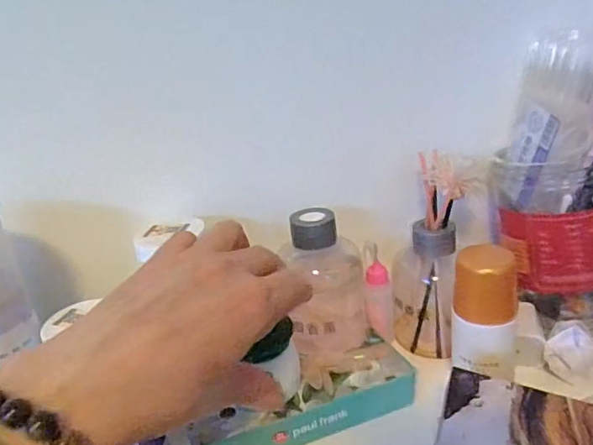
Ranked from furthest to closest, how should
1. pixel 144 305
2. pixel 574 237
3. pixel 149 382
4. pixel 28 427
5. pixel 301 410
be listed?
pixel 574 237, pixel 301 410, pixel 144 305, pixel 149 382, pixel 28 427

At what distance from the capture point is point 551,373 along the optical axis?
13.91 inches

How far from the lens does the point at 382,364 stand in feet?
1.15

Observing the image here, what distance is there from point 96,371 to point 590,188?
1.123 feet

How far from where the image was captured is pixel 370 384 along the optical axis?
13.18 inches

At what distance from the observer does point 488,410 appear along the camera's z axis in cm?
27.3

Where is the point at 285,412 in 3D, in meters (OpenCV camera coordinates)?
(-0.007, 0.113, 0.321)

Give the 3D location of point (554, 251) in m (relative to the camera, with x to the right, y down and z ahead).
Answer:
(0.178, 0.020, 0.372)

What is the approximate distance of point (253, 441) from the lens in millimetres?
316

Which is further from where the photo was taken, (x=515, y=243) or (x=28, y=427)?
(x=515, y=243)

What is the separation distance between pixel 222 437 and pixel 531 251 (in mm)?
245

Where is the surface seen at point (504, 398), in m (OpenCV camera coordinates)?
(0.106, 0.090, 0.277)

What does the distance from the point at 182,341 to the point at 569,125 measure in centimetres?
29.5

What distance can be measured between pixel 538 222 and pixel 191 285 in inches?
10.09

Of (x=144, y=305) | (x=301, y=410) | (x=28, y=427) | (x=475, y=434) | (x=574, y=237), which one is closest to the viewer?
(x=28, y=427)

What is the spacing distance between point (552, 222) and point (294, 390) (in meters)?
0.21

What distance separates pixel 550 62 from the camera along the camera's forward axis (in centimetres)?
39.4

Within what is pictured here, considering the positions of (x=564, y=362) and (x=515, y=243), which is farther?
(x=515, y=243)

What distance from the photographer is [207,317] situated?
225 mm

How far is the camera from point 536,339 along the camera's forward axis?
1.177 feet

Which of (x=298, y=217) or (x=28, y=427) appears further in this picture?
(x=298, y=217)

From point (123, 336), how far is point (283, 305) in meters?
0.08

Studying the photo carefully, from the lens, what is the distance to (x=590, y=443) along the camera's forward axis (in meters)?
0.26
